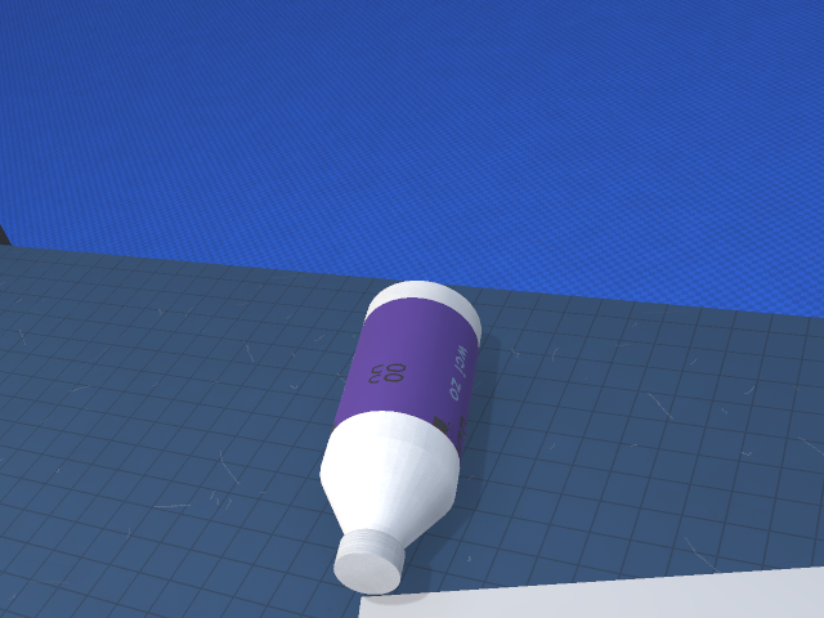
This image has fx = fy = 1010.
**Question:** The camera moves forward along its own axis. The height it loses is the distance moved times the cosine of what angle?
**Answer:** 53 degrees

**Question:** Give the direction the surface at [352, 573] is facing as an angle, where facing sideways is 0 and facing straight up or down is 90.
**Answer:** 0 degrees

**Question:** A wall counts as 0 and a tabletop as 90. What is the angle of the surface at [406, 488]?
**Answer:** 38 degrees

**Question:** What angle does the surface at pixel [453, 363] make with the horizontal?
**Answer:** 58 degrees

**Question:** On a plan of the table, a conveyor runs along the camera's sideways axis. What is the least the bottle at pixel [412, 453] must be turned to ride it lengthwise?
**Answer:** 81 degrees

